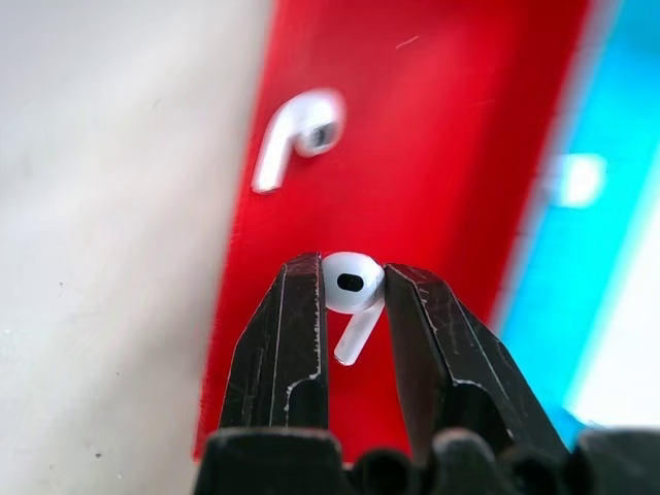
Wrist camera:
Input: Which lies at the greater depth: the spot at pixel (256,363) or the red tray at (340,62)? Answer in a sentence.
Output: That's the red tray at (340,62).
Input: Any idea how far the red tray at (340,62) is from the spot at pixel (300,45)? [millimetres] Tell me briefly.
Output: About 12 millimetres apart.
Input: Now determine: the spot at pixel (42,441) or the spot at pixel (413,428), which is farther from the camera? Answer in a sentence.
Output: The more distant is the spot at pixel (42,441).
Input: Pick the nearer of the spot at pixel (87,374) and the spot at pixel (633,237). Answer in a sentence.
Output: That's the spot at pixel (87,374).
